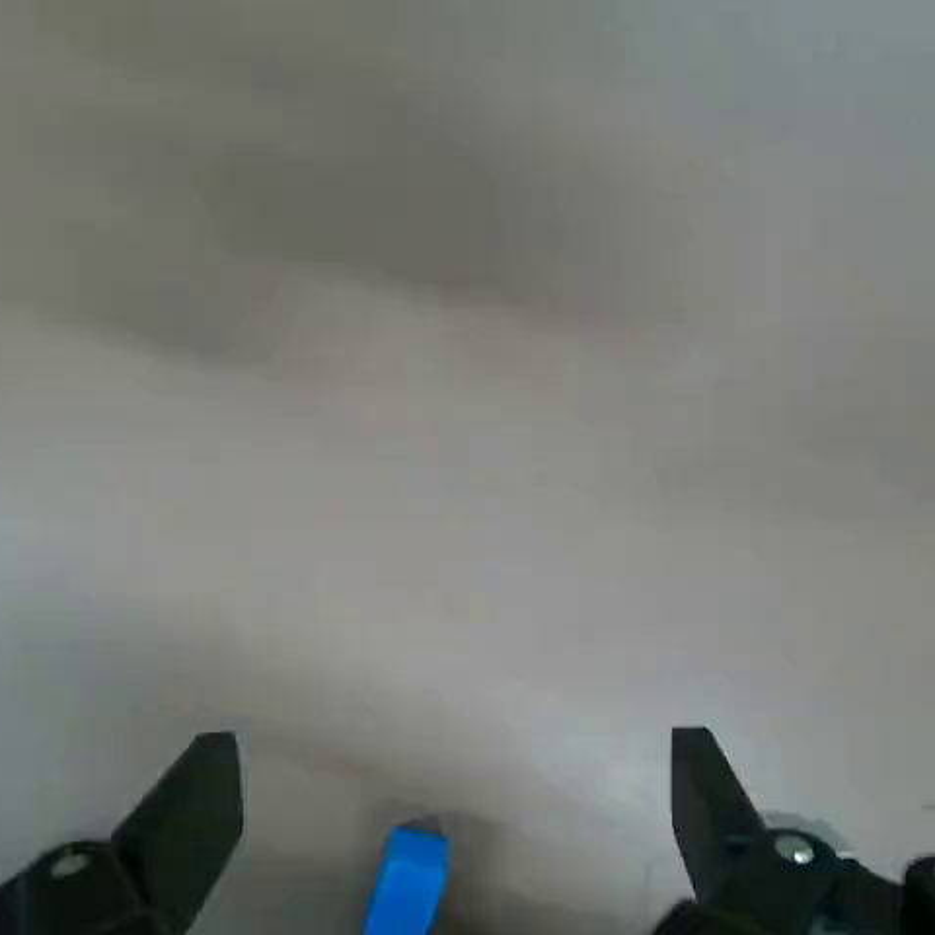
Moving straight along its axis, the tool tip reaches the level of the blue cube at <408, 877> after 3 inches.
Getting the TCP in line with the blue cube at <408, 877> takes 1 inch left and 3 inches down.
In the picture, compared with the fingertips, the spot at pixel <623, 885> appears lower.
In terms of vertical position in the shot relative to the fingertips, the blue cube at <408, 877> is further down.
